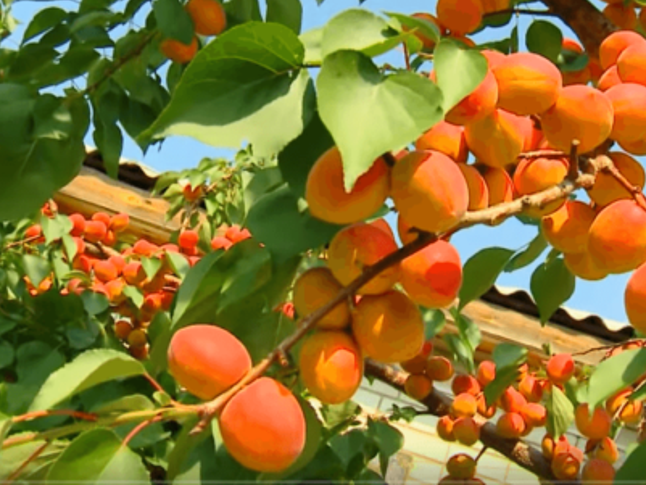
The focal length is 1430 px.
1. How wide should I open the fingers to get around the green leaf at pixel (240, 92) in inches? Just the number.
2.6
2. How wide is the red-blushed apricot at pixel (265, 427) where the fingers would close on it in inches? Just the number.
1.6
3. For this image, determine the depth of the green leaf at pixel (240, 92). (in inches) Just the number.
29.2
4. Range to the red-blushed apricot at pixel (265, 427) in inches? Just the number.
27.2
